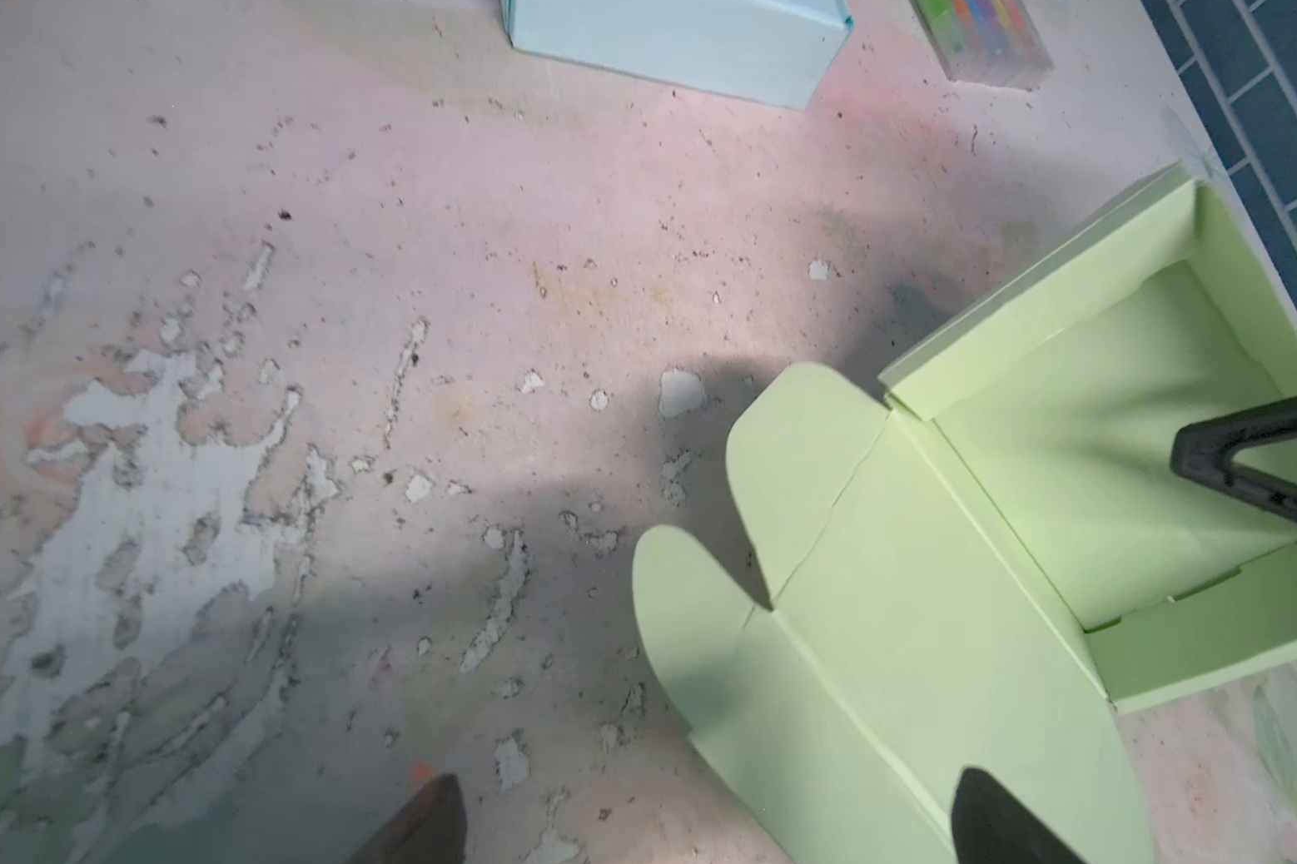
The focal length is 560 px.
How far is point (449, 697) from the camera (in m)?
0.155
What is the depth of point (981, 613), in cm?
18.6
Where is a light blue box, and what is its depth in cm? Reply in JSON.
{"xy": [711, 9], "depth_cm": 23.7}
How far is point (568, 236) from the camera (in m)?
0.214
